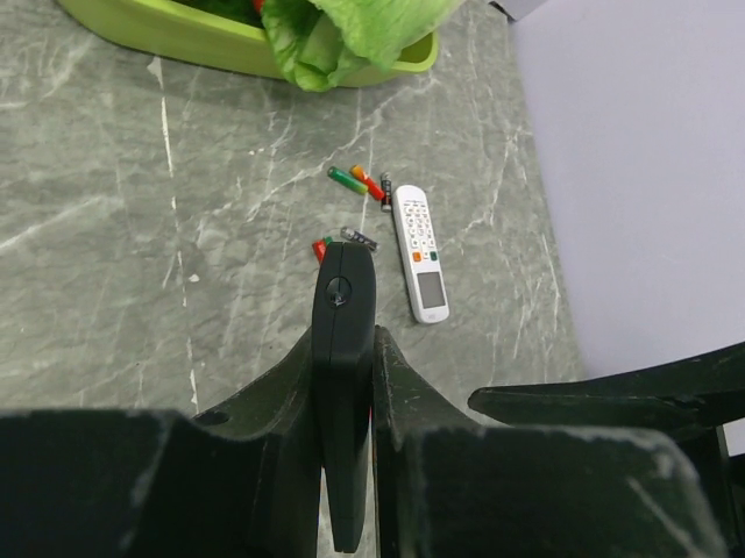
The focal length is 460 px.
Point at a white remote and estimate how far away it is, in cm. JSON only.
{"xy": [417, 244], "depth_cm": 46.3}
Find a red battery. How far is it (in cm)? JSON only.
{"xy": [357, 171], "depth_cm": 45.2}
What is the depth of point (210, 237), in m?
0.341
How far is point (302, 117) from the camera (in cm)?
42.5
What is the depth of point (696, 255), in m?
0.626
